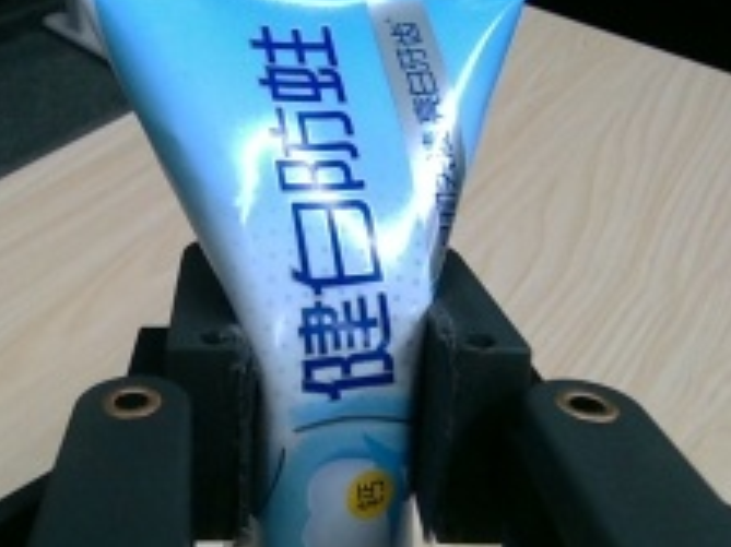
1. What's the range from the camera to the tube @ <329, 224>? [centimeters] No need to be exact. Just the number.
8
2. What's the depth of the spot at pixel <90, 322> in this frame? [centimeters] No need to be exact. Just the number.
31
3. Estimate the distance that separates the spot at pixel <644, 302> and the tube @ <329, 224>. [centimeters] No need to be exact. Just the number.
32
